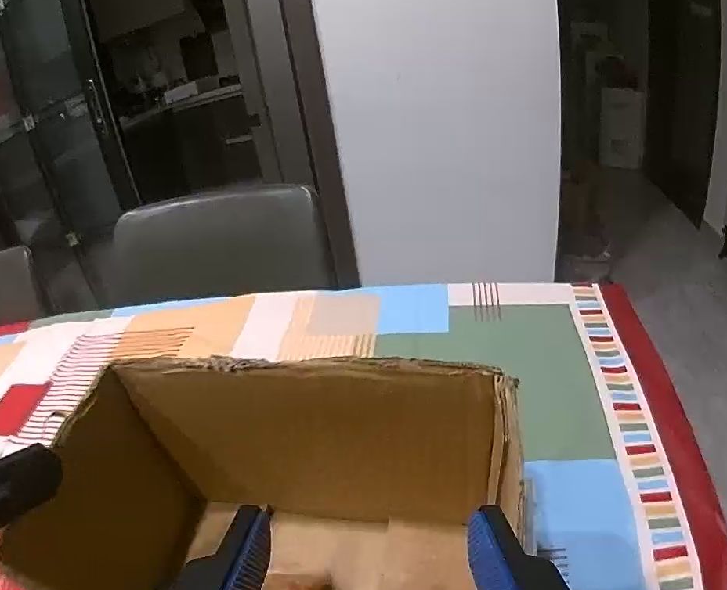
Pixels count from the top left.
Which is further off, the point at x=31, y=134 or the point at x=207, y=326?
Looks like the point at x=31, y=134.
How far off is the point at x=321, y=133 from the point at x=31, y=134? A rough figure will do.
approx 111 cm
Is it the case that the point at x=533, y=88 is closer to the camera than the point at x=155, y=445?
No
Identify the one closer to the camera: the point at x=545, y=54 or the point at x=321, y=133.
The point at x=545, y=54 is the nearer one.
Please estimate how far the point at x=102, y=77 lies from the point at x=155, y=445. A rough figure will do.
~147 cm
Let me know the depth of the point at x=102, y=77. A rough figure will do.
It's about 129 cm away.
